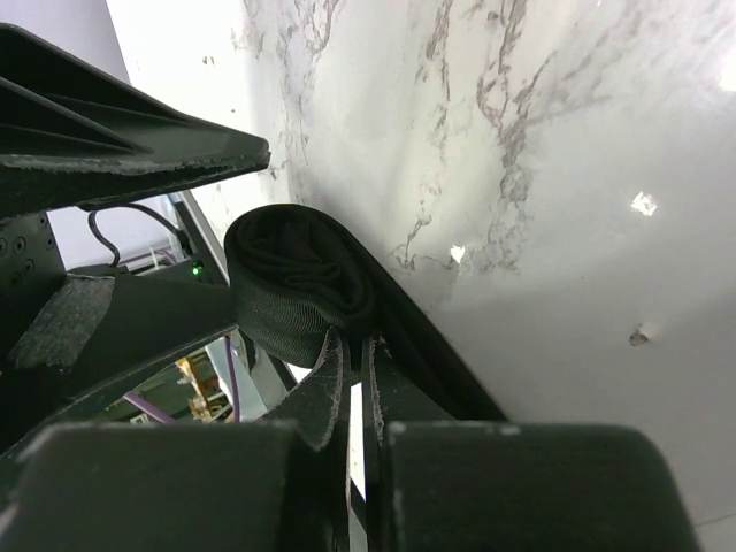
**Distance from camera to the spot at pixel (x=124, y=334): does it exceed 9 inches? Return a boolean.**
False

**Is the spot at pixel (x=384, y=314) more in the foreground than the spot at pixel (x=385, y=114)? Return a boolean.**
False

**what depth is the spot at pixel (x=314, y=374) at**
4.1 inches.

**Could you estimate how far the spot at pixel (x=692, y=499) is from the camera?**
2.9 inches.

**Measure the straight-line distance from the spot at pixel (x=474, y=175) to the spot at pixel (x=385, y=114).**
1.3 inches.

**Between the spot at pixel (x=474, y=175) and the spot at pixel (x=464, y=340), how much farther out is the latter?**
1.0 inches.

